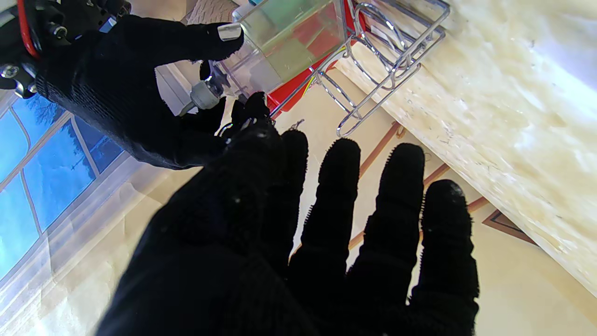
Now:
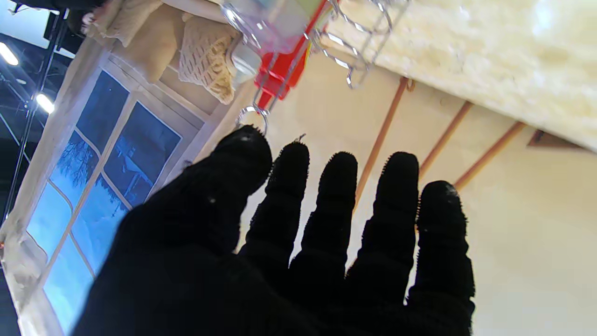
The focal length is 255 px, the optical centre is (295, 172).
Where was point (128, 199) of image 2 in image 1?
[93, 155]
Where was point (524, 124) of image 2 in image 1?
[487, 201]
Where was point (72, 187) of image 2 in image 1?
[35, 123]
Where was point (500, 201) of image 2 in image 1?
hidden
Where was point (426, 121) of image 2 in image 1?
hidden
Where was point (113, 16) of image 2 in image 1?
out of view
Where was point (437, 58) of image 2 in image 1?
[429, 124]
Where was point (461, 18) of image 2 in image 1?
[459, 107]
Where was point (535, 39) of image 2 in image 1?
[515, 151]
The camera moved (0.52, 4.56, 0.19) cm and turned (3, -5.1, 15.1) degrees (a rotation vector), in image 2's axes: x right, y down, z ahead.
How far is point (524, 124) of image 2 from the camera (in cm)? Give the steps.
Same point in image 1: (487, 201)
Lens distortion: small
Without the rotation = (487, 201) rotated by (-3, 5.1, -15.1) degrees = (528, 159)
Parallax in y = 159 - 124 = 35 px
Pixels from centre = 159 - 172 = -13 px
Depth = (focal length * move down - pixels from centre * move ahead) / parallax = (255 * 4.56 - (-13) * 0.19) / 35 = (1162.8 - (-2.47)) / 35 = 1165.27 / 35 = 33.3 cm
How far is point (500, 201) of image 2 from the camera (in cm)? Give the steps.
Same point in image 1: hidden, so can't triangulate
Depth ~ 33.8 cm
